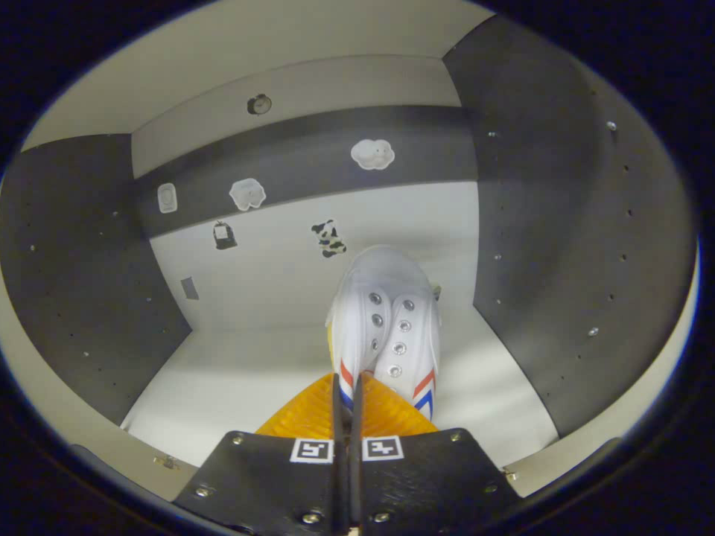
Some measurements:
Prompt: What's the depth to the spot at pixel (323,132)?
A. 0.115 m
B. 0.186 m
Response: B. 0.186 m

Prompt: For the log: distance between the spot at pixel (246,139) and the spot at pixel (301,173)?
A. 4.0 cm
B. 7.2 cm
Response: B. 7.2 cm

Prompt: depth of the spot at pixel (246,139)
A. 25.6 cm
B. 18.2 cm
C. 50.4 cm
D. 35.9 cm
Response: B. 18.2 cm

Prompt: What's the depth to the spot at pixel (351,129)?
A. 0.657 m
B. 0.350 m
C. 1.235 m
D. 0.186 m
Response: D. 0.186 m

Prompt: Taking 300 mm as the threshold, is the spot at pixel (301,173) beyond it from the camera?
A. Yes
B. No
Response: B. No

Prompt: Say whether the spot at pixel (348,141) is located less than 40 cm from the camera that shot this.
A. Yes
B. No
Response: A. Yes

